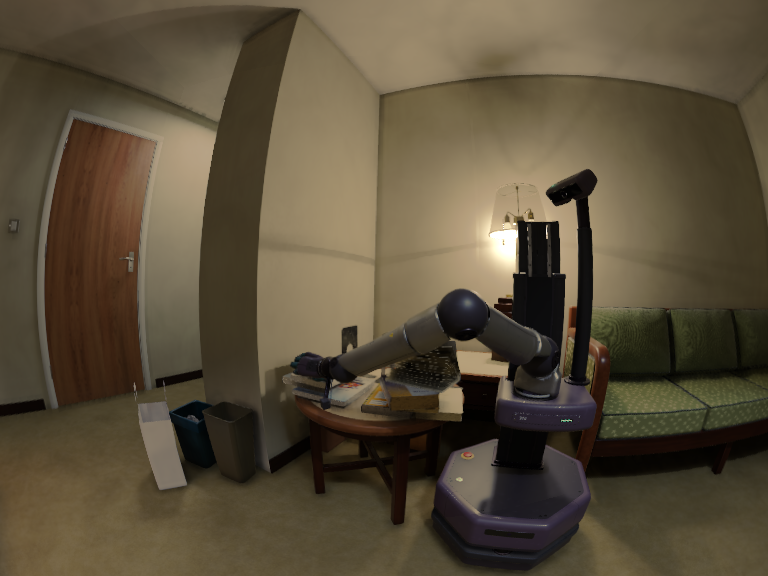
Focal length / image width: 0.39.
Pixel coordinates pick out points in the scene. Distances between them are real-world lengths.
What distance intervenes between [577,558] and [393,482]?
716mm

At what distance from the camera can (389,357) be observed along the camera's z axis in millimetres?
618

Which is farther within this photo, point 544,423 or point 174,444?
point 174,444

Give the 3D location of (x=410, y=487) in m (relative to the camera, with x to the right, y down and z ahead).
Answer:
(0.114, 0.859, 1.072)

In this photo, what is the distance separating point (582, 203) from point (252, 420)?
146.6 centimetres

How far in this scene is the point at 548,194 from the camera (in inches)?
31.98

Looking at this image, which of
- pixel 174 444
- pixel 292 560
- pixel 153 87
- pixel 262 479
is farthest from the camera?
pixel 153 87

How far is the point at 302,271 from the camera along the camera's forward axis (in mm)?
1348

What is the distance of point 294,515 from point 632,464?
1.585m

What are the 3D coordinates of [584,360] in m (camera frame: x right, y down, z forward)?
(0.610, 0.221, 0.740)

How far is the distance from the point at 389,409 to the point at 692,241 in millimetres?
2082

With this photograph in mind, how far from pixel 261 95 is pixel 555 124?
5.790ft

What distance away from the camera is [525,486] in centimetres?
69.9

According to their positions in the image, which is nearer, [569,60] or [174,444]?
[174,444]

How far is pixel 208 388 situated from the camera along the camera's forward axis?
1.270 meters

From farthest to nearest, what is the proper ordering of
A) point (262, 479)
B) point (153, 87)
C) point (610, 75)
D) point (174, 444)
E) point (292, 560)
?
1. point (153, 87)
2. point (610, 75)
3. point (262, 479)
4. point (174, 444)
5. point (292, 560)

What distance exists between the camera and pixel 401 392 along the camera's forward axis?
2.742 ft

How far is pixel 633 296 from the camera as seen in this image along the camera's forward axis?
134.0 centimetres

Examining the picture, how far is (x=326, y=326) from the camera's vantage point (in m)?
1.536

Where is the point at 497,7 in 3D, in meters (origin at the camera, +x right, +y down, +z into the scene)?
(0.619, -1.529, 1.008)

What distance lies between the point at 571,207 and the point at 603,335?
792mm

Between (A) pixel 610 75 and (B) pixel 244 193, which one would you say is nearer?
(B) pixel 244 193

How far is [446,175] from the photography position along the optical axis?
1.832 m
